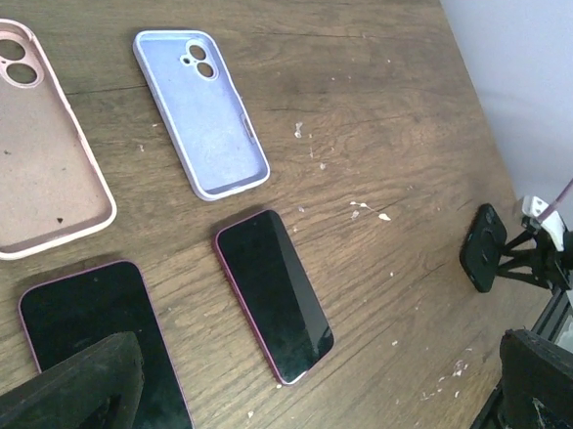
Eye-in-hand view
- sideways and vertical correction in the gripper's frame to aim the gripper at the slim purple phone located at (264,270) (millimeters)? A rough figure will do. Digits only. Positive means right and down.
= [-47, 114]
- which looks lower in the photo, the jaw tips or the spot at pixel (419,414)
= The spot at pixel (419,414).
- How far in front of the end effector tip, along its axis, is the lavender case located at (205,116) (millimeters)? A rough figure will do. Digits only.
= 275
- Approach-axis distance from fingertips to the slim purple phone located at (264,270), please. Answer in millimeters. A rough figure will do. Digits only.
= 214
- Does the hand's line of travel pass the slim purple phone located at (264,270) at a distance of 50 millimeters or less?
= No.
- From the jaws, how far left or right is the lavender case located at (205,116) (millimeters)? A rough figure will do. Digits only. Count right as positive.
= -100
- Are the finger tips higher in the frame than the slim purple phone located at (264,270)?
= No.
